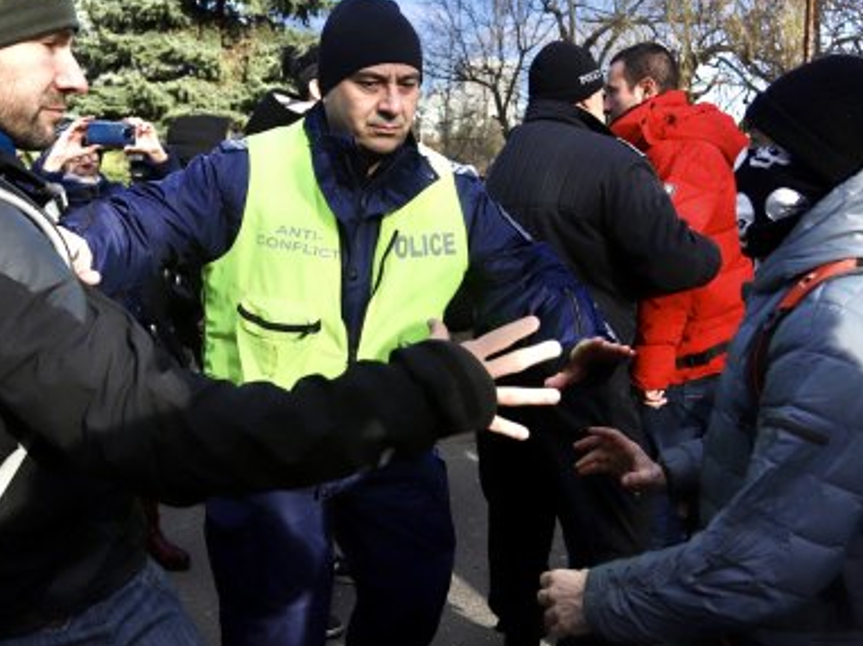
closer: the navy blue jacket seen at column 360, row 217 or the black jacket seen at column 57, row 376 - The black jacket.
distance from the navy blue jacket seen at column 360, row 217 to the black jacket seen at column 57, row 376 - 0.83 m.
